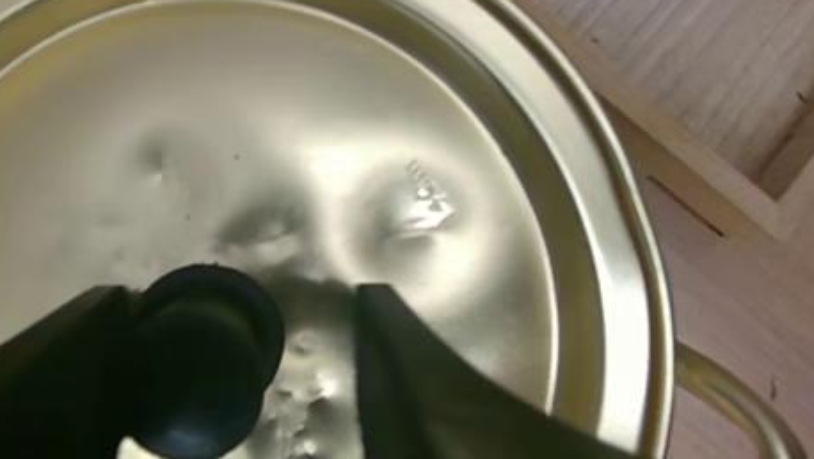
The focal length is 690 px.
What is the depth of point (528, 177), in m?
0.134
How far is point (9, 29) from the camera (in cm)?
13.1
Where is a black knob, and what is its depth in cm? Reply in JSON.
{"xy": [201, 333], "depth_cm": 11.4}
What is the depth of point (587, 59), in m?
0.184
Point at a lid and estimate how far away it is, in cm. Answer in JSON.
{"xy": [271, 112], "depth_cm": 13.4}
